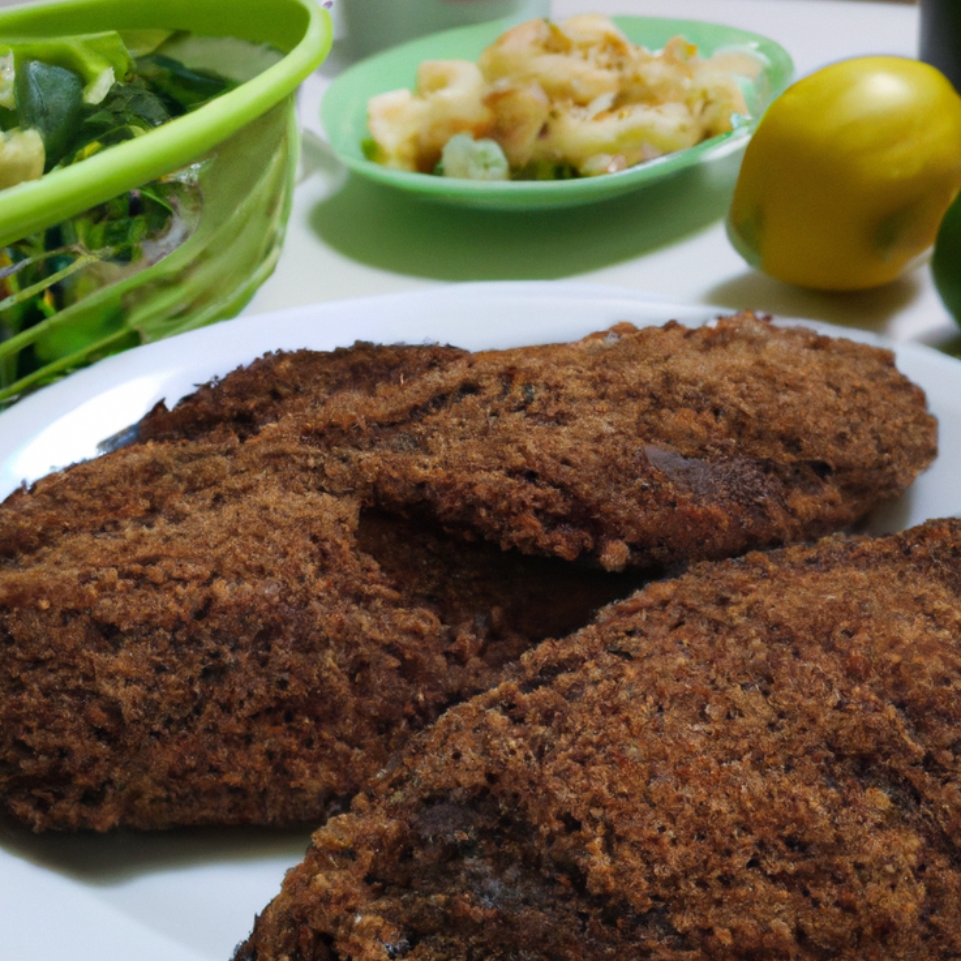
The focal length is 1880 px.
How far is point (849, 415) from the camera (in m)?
0.343
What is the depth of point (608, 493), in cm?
32.5
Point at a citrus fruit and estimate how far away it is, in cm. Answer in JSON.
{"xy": [853, 172], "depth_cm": 41.0}
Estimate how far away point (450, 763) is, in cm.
28.7
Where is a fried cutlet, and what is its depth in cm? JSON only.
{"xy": [702, 852], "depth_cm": 27.7}
